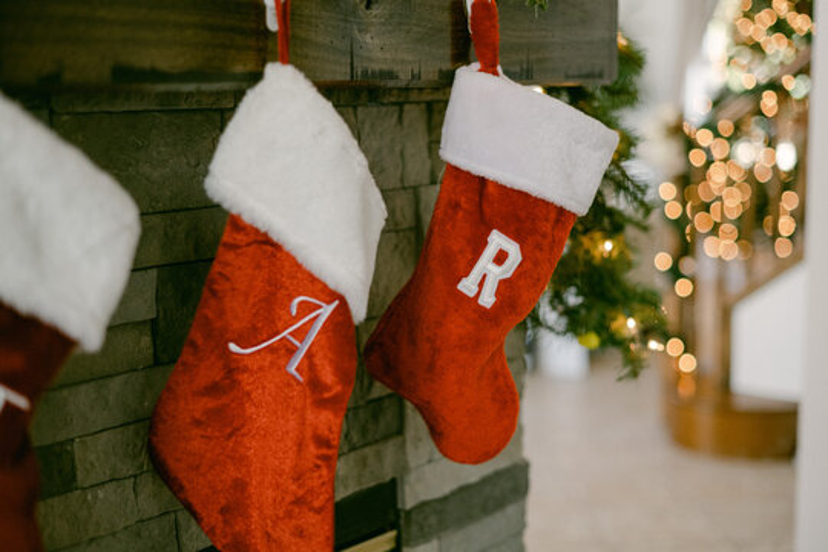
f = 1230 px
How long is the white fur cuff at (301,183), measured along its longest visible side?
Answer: 8.8 inches or so.
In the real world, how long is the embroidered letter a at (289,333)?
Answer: I'd guess 4.1 inches.
